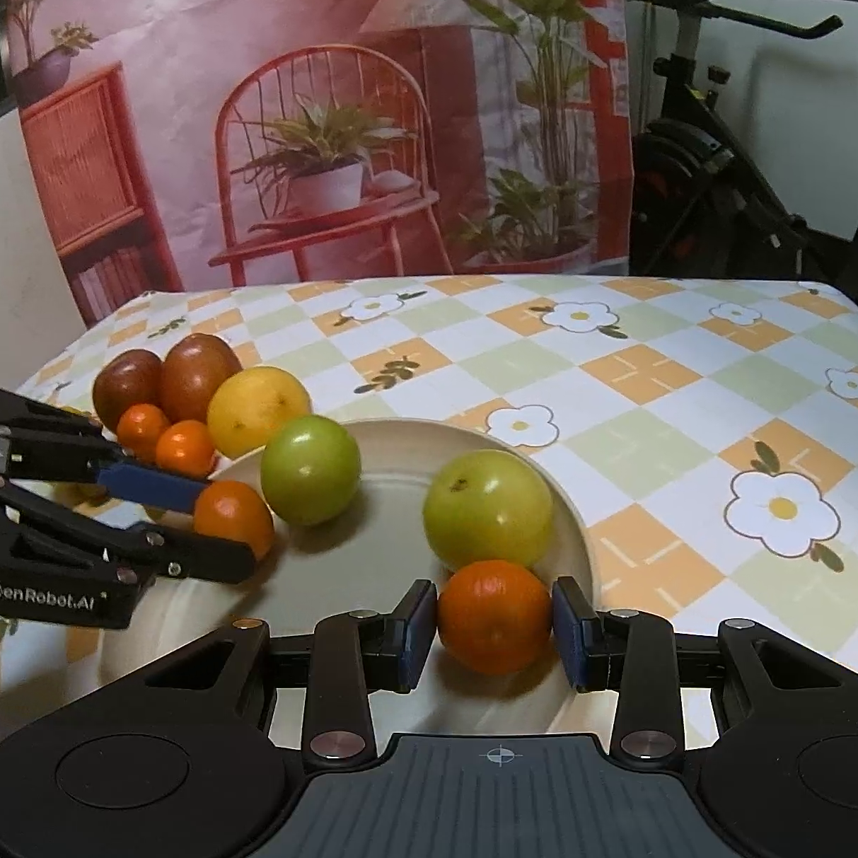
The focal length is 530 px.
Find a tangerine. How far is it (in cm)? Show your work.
Pixel: (492, 612)
Edge pixels: (494, 559), (494, 675)
Apparent size = 675 − 559 = 116 px
Actual size ≈ 3.2 cm
Depth = focal length × actual size ÷ apparent size = 530 × 3.2 ÷ 116 = 14.6 cm
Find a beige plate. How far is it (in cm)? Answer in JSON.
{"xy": [359, 560], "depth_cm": 21.4}
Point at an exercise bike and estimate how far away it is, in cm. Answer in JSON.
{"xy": [709, 216], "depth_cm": 108.5}
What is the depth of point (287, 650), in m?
0.087
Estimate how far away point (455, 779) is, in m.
0.053
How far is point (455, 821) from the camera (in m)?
0.046
